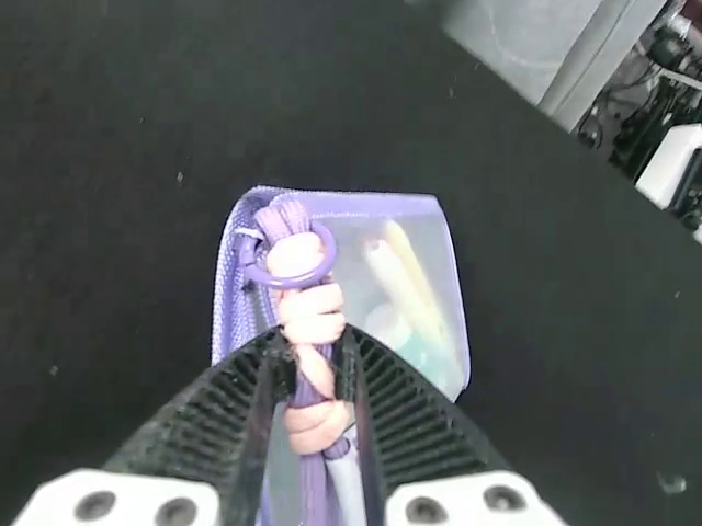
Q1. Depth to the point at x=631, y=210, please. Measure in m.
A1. 0.394

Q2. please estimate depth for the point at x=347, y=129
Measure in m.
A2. 0.362

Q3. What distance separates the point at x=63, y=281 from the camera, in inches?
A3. 12.1

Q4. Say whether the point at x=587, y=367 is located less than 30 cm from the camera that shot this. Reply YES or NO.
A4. NO

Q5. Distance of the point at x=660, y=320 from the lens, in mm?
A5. 380

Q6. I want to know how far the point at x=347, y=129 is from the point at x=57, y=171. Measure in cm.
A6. 19.4

